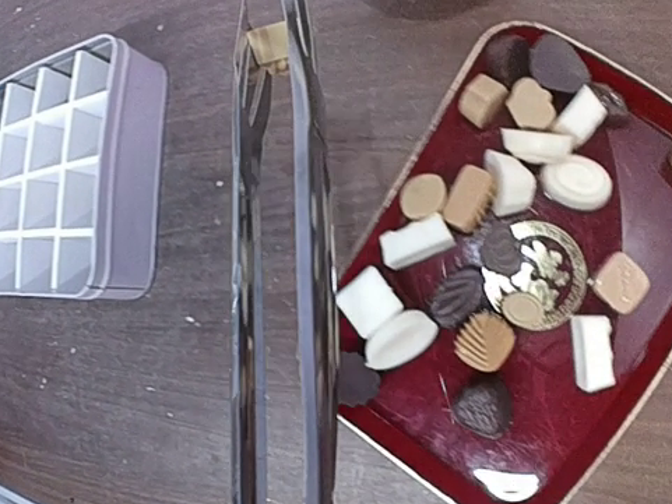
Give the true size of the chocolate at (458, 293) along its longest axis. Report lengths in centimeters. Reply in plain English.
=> Probably 3.2 centimeters.
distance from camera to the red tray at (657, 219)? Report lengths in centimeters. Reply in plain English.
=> About 18.8 centimeters.
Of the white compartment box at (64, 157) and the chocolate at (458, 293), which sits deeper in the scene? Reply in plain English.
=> The white compartment box, by depth.
